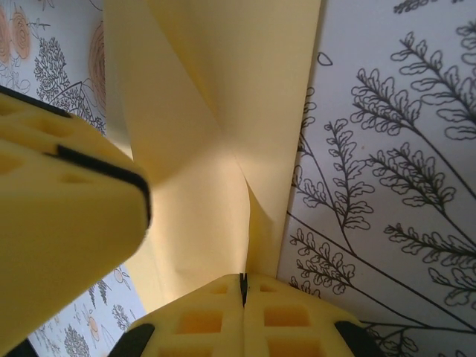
Which way must you shift to be aligned with the paper seen at x=208, y=111: left or right?
Answer:
Left.
how far ahead along the gripper direction is the paper seen at x=208, y=111
Measure in cm.
Answer:
About 2.0 cm.
